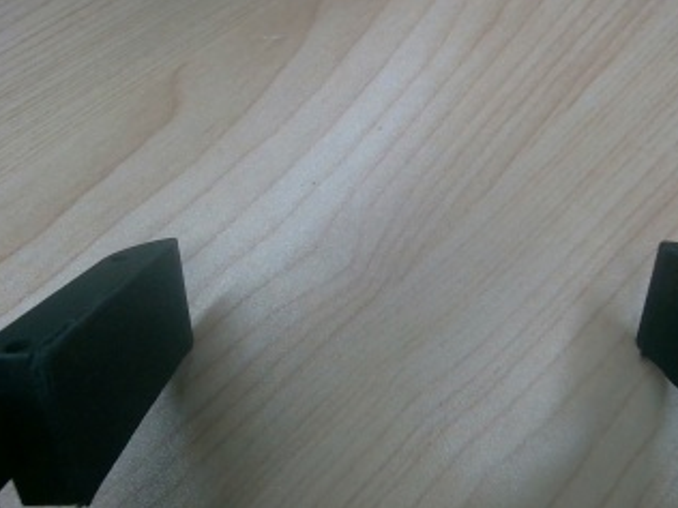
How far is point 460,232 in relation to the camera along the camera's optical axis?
107 millimetres

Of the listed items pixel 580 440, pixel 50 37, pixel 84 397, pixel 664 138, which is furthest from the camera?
pixel 50 37

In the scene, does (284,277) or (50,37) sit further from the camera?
(50,37)

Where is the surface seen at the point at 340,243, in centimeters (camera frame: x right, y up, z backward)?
(0.0, 0.2, -10.7)

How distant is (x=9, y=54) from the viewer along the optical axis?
0.141 meters

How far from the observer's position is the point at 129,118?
12.7 centimetres

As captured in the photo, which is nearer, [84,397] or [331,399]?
[84,397]

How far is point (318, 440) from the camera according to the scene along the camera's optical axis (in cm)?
9.0

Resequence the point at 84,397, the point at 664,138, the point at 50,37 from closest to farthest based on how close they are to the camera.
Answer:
the point at 84,397
the point at 664,138
the point at 50,37

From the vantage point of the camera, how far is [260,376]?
9.6 cm

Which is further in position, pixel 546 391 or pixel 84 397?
pixel 546 391

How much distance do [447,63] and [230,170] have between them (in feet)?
0.221

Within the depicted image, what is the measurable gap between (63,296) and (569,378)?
0.091 meters

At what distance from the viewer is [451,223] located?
0.108 metres

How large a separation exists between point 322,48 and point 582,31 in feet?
0.253

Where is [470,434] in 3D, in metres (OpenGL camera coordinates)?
(0.026, -0.035, -0.088)

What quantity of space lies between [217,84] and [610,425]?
12.6cm

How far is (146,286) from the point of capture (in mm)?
77

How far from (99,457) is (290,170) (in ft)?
0.241

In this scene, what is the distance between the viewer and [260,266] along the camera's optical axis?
10.6 centimetres

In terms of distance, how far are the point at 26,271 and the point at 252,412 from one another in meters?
0.062

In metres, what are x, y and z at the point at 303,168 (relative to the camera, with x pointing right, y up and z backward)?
(-0.009, 0.021, -0.117)

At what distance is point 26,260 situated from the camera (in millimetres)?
111
